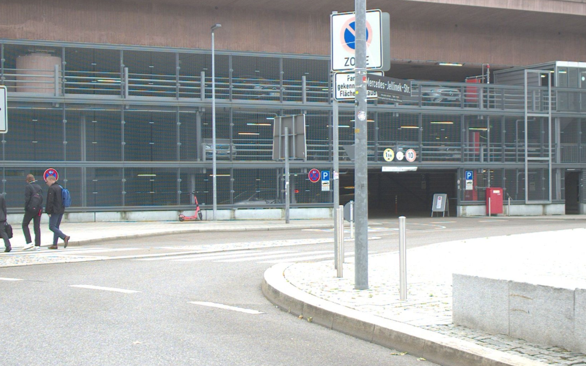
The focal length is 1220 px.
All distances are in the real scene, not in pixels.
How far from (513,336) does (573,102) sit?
5290cm

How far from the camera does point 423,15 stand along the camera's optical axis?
62.5 m

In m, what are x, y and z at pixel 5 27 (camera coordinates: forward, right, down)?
(52.90, -12.52, -6.71)

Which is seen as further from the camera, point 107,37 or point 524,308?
point 107,37

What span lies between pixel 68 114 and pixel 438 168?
18.1 m

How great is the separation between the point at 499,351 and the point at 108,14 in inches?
1846

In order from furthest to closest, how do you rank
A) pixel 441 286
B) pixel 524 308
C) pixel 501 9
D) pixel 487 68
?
1. pixel 487 68
2. pixel 501 9
3. pixel 441 286
4. pixel 524 308

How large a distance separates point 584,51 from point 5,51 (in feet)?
107

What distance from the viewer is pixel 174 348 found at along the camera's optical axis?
433 inches

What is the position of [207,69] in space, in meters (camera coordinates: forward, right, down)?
(64.22, -4.47, -5.93)

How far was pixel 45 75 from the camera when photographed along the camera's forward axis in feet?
159

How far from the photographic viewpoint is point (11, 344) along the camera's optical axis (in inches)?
439

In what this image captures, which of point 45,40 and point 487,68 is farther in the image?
point 487,68

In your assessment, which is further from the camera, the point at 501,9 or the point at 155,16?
the point at 501,9

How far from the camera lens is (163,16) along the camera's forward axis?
185 feet

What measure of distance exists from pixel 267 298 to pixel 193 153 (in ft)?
124

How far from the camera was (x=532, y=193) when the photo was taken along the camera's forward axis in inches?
2530

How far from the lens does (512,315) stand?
10673 millimetres

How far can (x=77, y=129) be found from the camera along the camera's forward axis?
160ft

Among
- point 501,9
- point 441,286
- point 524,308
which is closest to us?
point 524,308

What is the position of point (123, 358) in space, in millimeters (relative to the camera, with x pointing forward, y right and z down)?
(10384, -1444, 1487)

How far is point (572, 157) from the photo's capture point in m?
62.0

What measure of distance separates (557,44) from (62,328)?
58.8m
